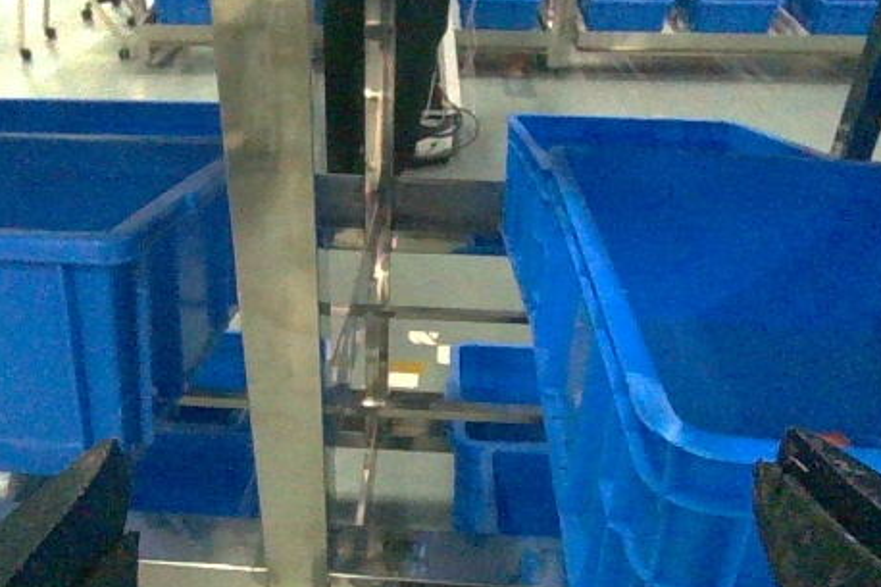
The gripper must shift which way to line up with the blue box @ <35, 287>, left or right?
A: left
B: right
A: left
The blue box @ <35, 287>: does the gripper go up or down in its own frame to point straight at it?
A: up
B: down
B: down
